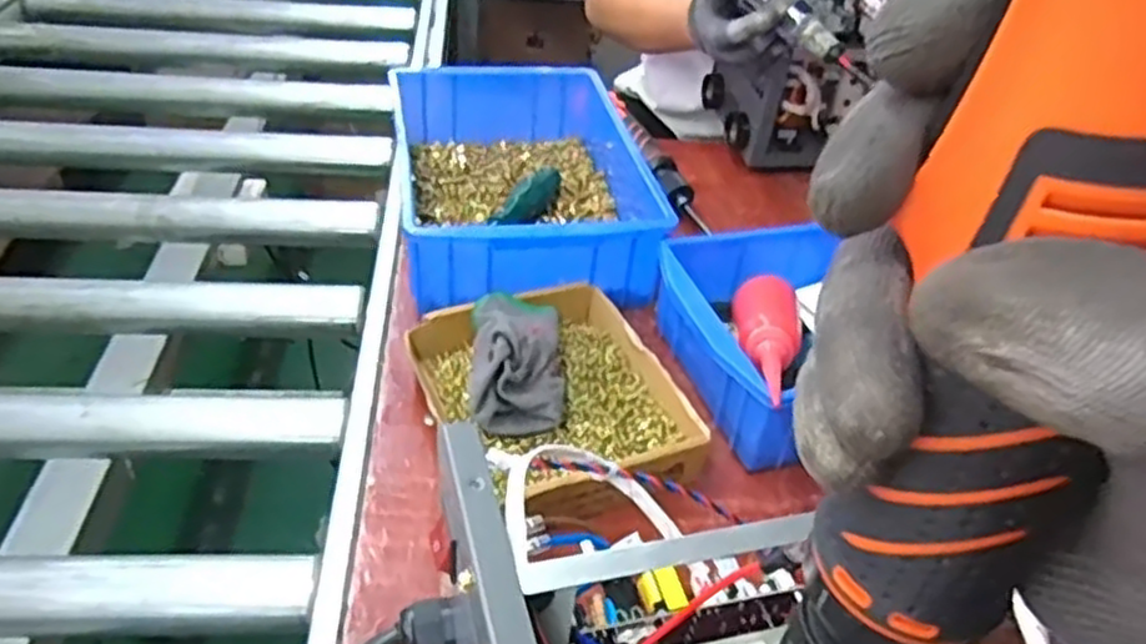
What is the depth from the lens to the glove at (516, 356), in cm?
56.8
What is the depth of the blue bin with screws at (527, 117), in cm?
75.2
